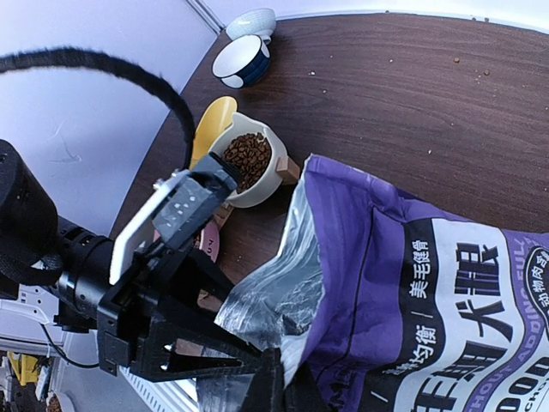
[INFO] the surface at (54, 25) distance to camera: 40.7 cm
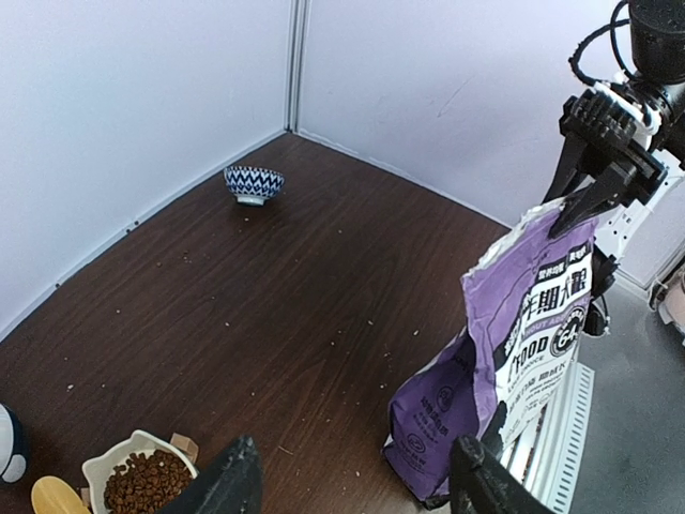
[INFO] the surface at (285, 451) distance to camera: 38.0 cm
